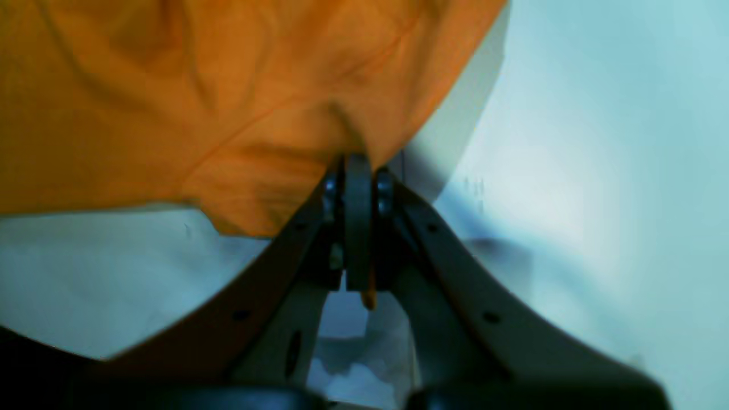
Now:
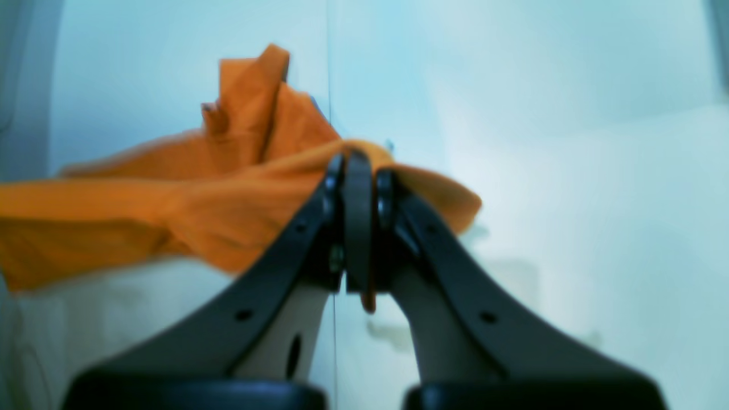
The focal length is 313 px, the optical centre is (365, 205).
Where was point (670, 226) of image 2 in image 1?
out of view
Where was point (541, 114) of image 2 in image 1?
out of view
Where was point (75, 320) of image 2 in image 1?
out of view
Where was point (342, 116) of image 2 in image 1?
out of view
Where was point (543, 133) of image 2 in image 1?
out of view
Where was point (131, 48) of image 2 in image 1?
out of view
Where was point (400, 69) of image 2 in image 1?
out of view
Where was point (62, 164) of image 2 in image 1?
out of view
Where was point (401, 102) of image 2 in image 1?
out of view
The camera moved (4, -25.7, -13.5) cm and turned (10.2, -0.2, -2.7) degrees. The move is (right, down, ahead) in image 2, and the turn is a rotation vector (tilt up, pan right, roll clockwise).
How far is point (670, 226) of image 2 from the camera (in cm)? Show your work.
Same point in image 1: out of view, so can't triangulate
Depth by eye ≈ 23.3 cm
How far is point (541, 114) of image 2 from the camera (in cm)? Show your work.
Same point in image 1: out of view, so can't triangulate
Depth by eye ≈ 25.8 cm
